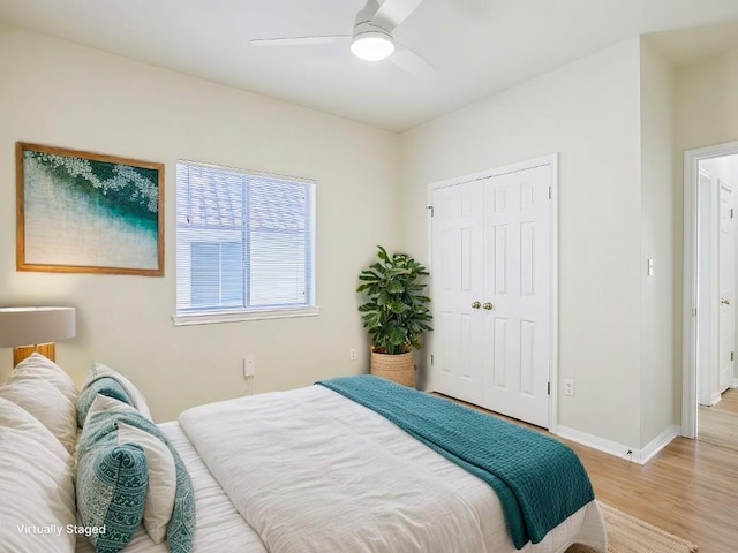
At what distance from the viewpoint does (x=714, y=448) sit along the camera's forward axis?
2832 mm

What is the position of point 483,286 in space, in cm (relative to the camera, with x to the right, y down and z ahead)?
(104, 9, 367)

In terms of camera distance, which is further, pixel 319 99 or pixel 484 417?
pixel 319 99

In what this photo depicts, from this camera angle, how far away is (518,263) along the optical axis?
3.39 m

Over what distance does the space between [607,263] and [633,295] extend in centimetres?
28

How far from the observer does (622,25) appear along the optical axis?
2.53 metres

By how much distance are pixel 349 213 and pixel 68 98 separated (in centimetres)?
238

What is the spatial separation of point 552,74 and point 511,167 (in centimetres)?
74

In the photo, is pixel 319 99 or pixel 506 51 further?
pixel 319 99

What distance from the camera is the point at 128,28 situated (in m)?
2.55

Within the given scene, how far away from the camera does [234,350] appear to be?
3.40 meters

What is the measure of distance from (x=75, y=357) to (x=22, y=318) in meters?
0.70

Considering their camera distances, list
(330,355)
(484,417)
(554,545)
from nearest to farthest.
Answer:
1. (554,545)
2. (484,417)
3. (330,355)

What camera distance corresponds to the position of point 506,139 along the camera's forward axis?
136 inches

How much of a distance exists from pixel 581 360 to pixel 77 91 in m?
4.01

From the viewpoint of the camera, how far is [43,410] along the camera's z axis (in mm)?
1466

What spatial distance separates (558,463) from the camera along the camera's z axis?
1.56 metres

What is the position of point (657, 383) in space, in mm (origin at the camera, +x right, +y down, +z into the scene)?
(2059, 760, 2879)

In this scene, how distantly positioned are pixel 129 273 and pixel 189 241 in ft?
1.67

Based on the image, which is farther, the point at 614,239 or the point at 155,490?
the point at 614,239

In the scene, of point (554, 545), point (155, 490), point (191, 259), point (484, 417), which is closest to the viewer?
point (155, 490)

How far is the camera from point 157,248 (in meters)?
3.04

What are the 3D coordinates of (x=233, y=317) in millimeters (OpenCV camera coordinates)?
(-1136, 343, 3387)
